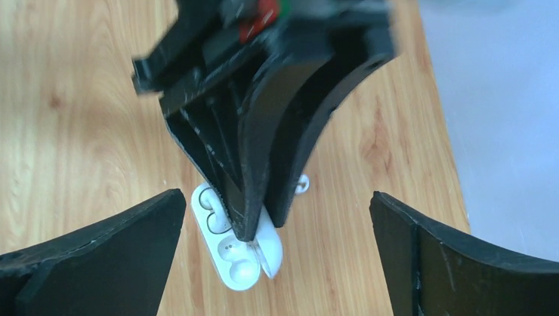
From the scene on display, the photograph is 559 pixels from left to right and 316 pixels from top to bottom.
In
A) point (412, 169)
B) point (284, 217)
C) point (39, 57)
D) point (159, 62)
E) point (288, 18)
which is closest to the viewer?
point (288, 18)

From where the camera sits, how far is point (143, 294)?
108 mm

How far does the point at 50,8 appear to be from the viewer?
0.43 meters

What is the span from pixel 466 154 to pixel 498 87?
4.59 inches

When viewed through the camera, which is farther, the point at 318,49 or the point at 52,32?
the point at 52,32

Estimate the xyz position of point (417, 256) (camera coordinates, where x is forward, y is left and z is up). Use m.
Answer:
(0.095, -0.041, -0.030)

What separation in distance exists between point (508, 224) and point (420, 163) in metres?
0.15

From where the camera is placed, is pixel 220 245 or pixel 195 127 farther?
pixel 220 245

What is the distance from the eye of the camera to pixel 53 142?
1.287ft

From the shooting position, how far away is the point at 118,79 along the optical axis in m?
0.43

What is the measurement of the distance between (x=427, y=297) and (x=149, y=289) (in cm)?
8.9

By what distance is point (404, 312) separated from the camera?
10.8 centimetres

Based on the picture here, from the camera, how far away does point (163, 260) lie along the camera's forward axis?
4.85 inches

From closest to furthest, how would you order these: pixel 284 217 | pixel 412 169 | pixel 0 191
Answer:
pixel 284 217 → pixel 0 191 → pixel 412 169

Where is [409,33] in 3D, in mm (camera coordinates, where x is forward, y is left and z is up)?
(589, -241, 230)

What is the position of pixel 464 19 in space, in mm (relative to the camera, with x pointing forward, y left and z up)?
(518, -303, 228)

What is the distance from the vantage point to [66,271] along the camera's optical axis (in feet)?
0.24

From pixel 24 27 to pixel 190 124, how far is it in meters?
0.41

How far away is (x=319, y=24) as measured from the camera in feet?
0.33

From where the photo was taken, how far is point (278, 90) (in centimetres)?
10.7

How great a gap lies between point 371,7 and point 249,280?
154mm

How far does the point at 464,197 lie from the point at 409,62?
0.26m

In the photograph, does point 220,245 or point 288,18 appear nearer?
point 288,18
